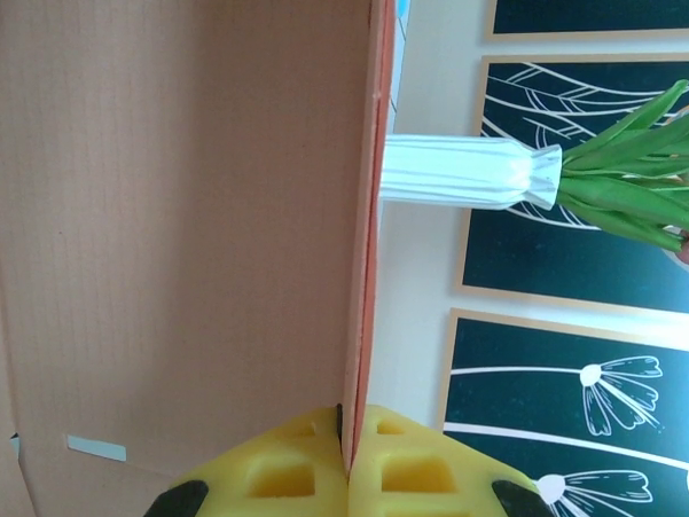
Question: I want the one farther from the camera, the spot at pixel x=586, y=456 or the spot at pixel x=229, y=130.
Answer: spot at pixel x=586, y=456

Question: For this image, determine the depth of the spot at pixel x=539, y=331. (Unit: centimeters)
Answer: 57.4

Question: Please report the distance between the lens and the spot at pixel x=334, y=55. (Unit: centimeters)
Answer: 8.4

